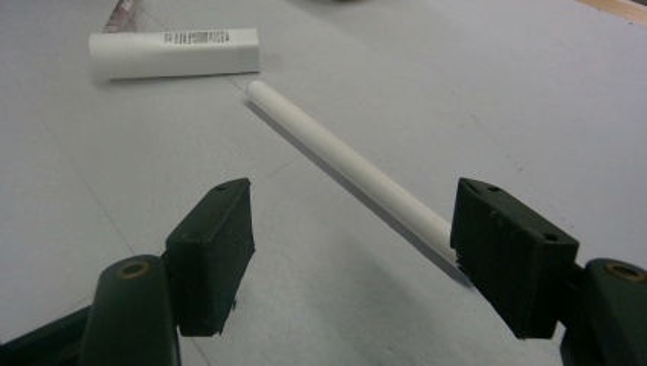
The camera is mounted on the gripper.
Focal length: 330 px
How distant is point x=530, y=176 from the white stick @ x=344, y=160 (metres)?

The distance is about 0.097 m.

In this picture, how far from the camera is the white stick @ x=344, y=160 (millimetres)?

The depth is 155 mm.

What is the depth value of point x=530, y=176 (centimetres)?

Approximately 16.8 cm.

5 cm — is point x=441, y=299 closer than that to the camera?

nope

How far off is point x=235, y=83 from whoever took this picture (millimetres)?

196 mm, roughly.

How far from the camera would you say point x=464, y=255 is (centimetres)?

The depth is 9.3 cm.

